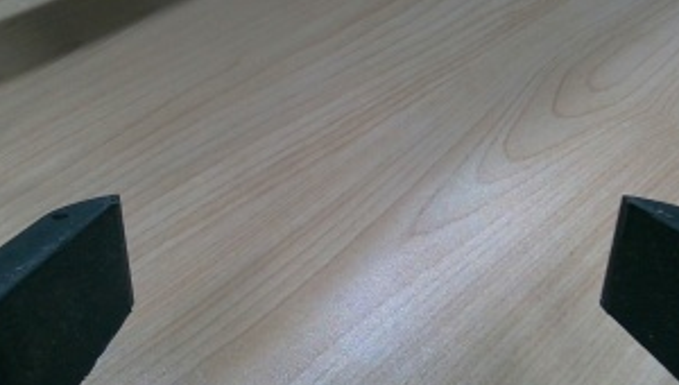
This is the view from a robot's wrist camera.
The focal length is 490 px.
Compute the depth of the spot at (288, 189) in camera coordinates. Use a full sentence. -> The spot at (288, 189) has a depth from the camera of 0.190 meters.
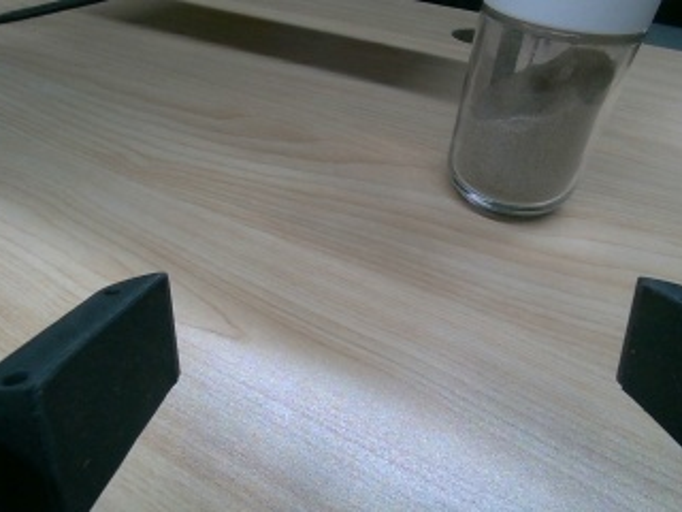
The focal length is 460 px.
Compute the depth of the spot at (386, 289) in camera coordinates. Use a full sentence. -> The spot at (386, 289) has a depth from the camera of 0.166 meters.
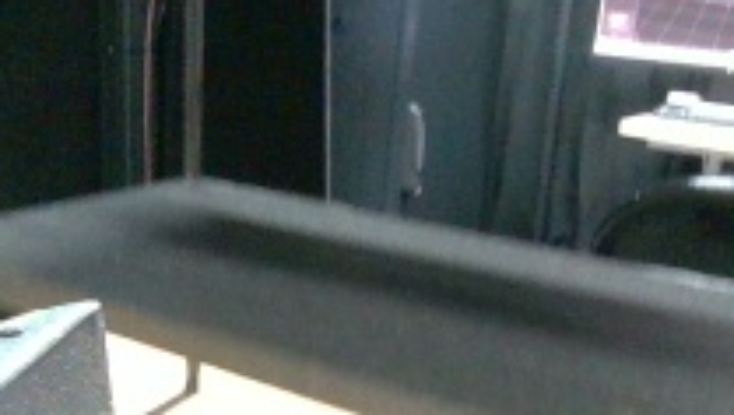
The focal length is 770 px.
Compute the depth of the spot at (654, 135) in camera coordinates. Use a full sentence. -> The spot at (654, 135) has a depth from the camera of 1.598 meters.
